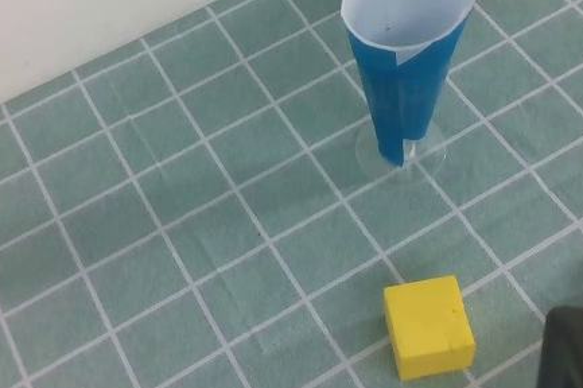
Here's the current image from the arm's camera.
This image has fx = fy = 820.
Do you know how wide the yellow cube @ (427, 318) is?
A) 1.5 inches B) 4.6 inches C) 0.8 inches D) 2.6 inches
A)
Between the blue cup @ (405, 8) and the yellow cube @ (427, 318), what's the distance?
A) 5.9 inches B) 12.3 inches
A)
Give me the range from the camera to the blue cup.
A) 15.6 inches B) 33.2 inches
A)
